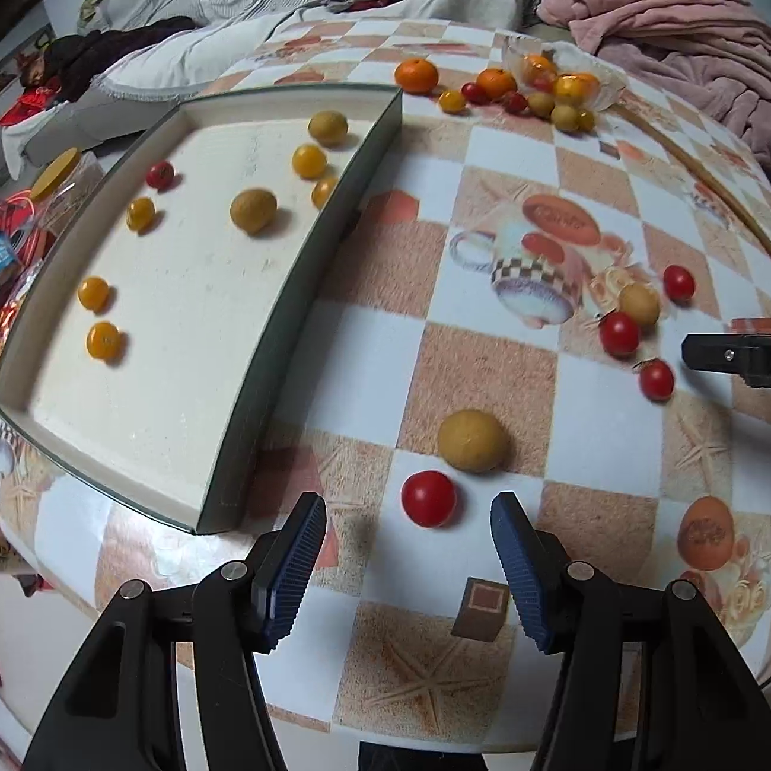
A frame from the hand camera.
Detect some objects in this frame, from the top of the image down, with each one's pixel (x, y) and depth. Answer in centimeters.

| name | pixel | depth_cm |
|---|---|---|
| red cherry tomato | [513, 102] | 21.5 |
| brown round fruit | [564, 117] | 20.8 |
| brown round fruit | [329, 128] | 18.2 |
| red cherry tomato | [161, 175] | 17.8 |
| brown round fruit | [322, 190] | 16.7 |
| brown round fruit | [252, 210] | 15.9 |
| red cherry tomato | [679, 283] | 16.6 |
| brown round fruit | [639, 301] | 15.3 |
| red cherry tomato | [619, 334] | 15.1 |
| red cherry tomato | [656, 378] | 14.8 |
| brown round fruit | [471, 440] | 13.3 |
| red cherry tomato | [429, 497] | 12.8 |

